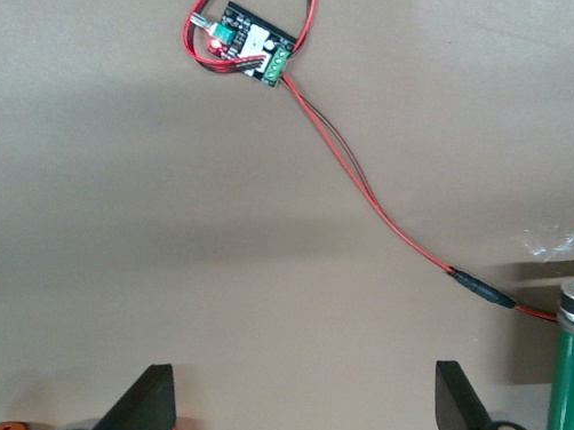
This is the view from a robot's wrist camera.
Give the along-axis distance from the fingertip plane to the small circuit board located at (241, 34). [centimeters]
13.2 cm in the pointing direction.
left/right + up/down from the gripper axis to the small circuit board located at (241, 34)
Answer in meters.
Shift 0.049 m left and 0.160 m up.
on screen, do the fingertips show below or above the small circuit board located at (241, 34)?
The fingertips appear below the small circuit board located at (241, 34) in the picture.
